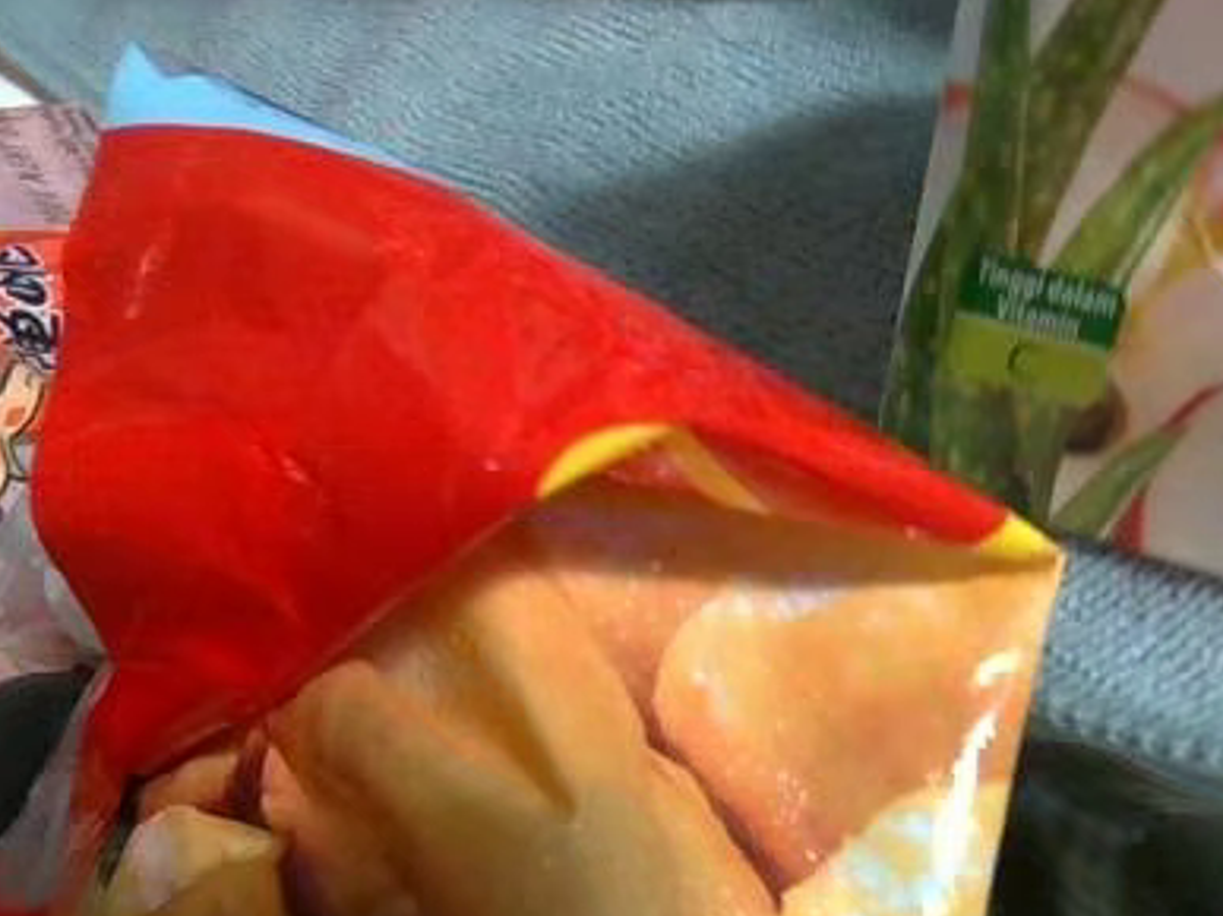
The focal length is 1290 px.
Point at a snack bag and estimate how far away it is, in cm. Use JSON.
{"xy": [510, 898], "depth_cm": 6.1}
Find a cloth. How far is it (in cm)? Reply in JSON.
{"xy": [715, 140], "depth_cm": 16.0}
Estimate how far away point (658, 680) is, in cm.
6.5
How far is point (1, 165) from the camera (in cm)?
13.8
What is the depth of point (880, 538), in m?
0.066
